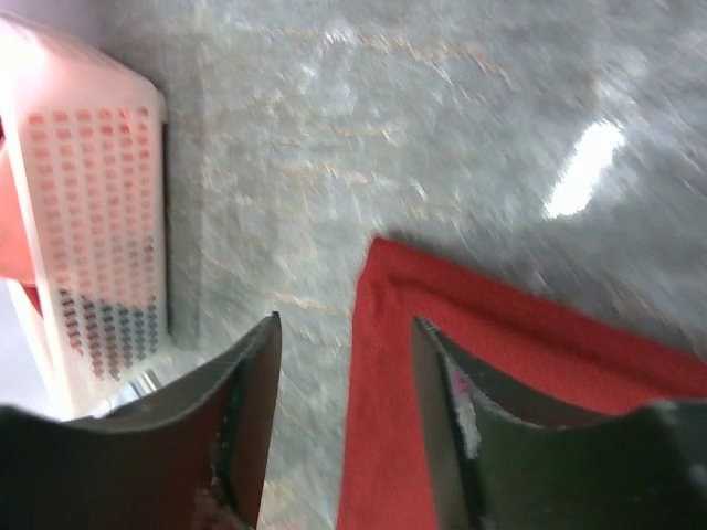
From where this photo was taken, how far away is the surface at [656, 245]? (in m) 0.127 m
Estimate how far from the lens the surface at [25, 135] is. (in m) 0.253 m
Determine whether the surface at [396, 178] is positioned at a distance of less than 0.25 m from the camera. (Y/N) Y
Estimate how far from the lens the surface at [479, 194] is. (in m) 0.163 m
